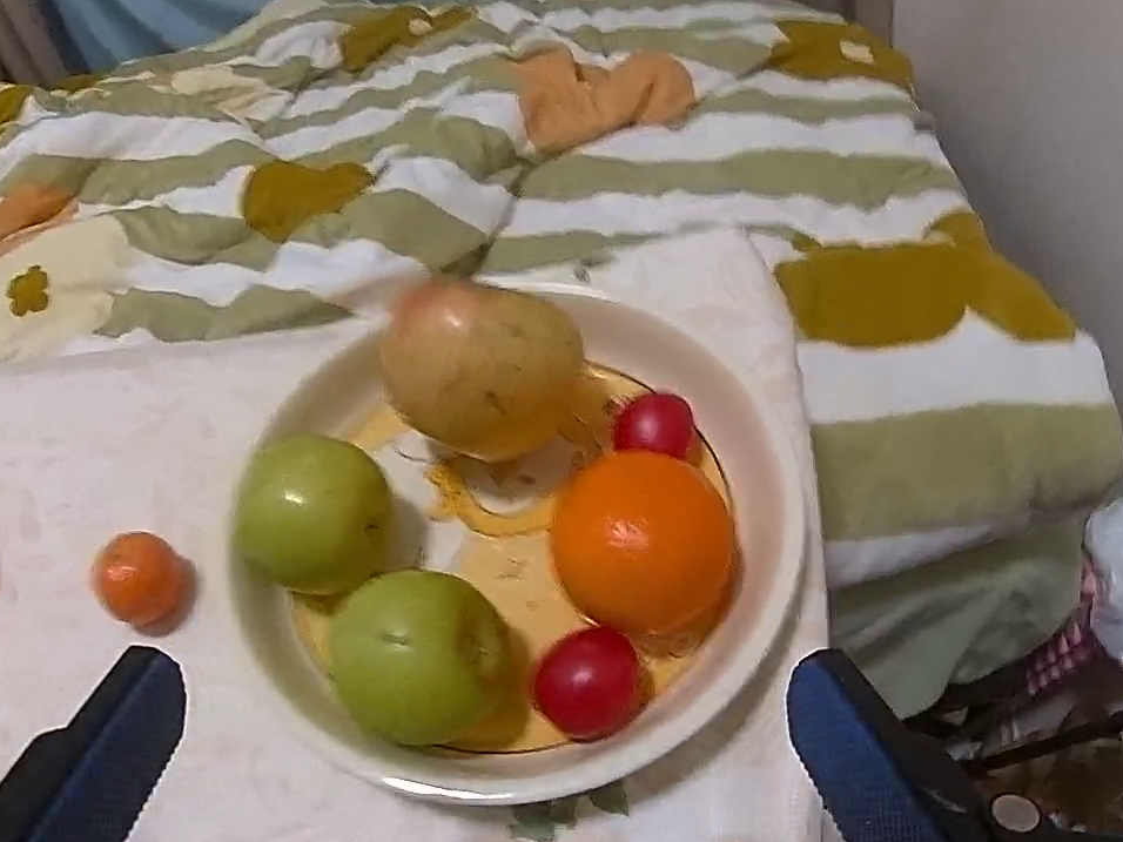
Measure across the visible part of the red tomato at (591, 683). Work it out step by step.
True size: about 3.2 cm
Endpoints: (539, 710), (639, 660)
Apparent size = sqrt((639 - 539)^2 + (710 - 660)^2) = 112 px
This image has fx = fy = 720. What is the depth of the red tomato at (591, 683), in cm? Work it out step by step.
Depth = focal length * true size / apparent size = 720 * 3.2 / 112 = 20.6 cm
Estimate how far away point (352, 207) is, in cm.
61.4
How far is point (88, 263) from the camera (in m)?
0.731
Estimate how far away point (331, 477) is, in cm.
22.4
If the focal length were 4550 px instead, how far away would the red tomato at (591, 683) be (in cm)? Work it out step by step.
Depth = focal length * true size / apparent size = 4550 * 3.2 / 112 = 130.0 cm
